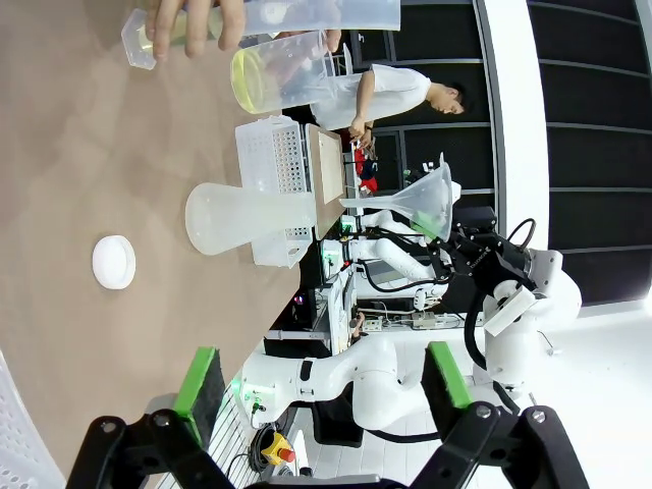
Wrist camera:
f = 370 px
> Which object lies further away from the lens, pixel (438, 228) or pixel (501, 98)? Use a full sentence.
Ranking pixel (438, 228) and pixel (501, 98) by depth, the farther comes out as pixel (501, 98).
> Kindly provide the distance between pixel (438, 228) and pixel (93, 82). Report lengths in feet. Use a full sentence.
Pixel (93, 82) lies at a distance from pixel (438, 228) of about 1.4 feet.
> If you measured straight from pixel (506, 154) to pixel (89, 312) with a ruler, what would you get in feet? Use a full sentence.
The real-world distance between pixel (506, 154) and pixel (89, 312) is approximately 15.1 feet.
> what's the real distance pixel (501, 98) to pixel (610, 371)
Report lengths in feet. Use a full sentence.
The real-world distance between pixel (501, 98) and pixel (610, 371) is approximately 11.6 feet.
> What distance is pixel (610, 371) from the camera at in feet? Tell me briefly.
The distance between the lens and pixel (610, 371) is 10.7 feet.
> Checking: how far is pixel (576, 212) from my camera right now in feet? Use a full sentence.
As far as I can tell, pixel (576, 212) is 13.3 feet from the camera.
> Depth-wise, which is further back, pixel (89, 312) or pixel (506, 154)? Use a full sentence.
Comparing pixel (506, 154) and pixel (89, 312), the more distant object is pixel (506, 154).
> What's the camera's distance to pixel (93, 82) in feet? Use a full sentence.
Relative to the camera, pixel (93, 82) sits at a depth of 0.9 feet.
